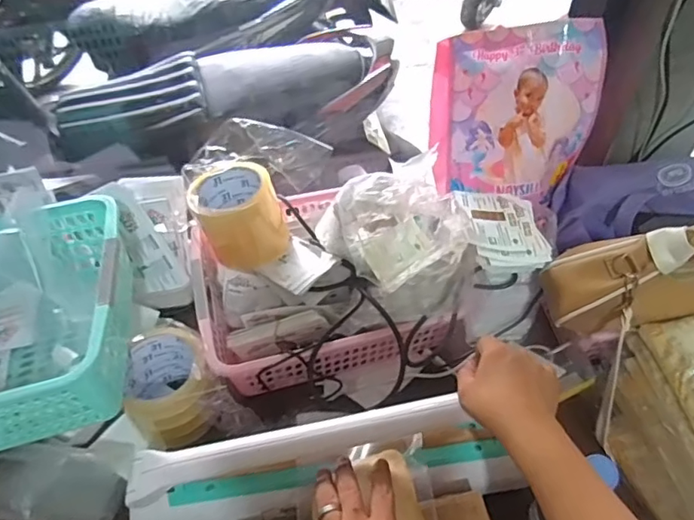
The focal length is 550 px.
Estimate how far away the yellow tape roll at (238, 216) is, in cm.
66.0
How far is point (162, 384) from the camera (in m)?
0.558
